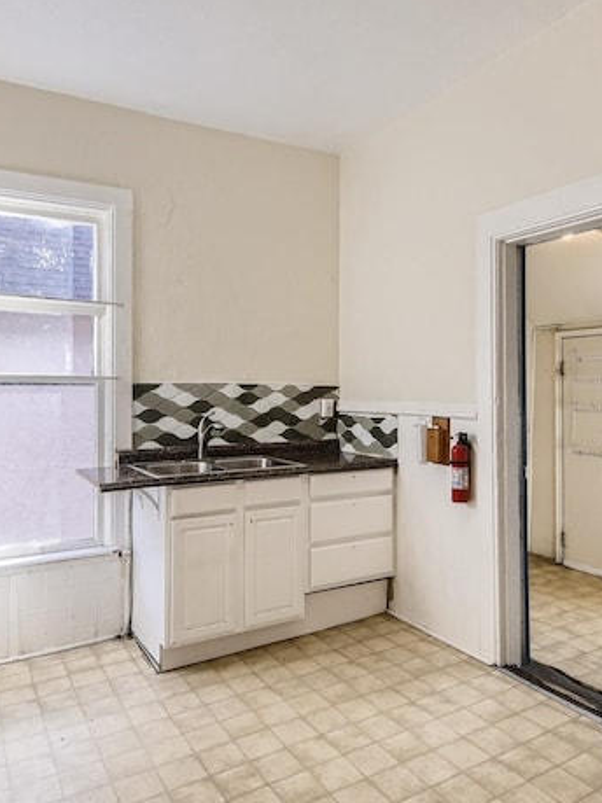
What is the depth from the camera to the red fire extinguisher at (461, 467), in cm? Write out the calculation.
Edges: (461, 432), (460, 503)
Real size parallel to the image plane ≈ 34.6 cm
Size in the image = sqrt((461 - 460)^2 + (503 - 432)^2) = 71 px
Focal length ≈ 620 px
Distance = focal length * real size / size in the image = 620 * 34.6 / 71 = 302.1 cm
